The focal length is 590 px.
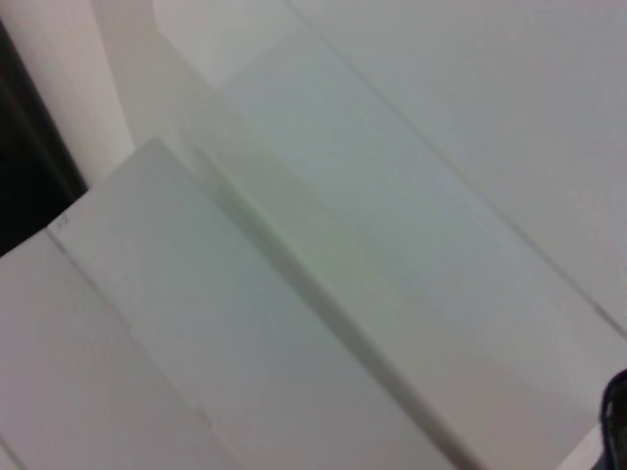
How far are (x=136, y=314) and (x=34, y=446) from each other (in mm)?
349

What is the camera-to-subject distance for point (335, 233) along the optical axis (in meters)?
0.989

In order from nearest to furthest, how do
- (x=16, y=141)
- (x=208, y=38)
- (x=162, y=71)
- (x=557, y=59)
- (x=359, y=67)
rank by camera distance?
(x=557, y=59)
(x=359, y=67)
(x=208, y=38)
(x=162, y=71)
(x=16, y=141)

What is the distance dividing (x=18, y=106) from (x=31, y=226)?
1249 mm

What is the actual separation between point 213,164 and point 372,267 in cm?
46.8

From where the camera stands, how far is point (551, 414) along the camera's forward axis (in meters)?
0.814

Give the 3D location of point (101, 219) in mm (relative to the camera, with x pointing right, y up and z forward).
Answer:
(-509, 41, 1390)

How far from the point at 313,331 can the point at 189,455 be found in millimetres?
374

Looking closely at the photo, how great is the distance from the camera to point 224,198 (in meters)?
1.334

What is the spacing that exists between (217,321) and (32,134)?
1.676 metres

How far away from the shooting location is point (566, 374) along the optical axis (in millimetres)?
721

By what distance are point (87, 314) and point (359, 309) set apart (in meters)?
0.644

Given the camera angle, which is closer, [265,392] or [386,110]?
[386,110]

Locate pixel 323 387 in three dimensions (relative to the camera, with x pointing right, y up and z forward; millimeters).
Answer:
(8, -318, 1257)

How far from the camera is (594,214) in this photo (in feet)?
1.741

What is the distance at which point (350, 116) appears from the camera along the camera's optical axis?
0.728 m

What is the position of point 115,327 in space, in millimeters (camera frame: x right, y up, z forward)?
(-461, -204, 1344)

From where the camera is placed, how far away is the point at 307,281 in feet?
4.128

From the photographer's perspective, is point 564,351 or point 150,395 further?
point 150,395

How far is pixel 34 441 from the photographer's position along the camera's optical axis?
4.253ft

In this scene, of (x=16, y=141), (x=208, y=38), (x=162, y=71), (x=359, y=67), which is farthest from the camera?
(x=16, y=141)

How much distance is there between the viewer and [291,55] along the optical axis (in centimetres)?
74.5

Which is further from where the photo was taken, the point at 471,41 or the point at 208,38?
the point at 208,38
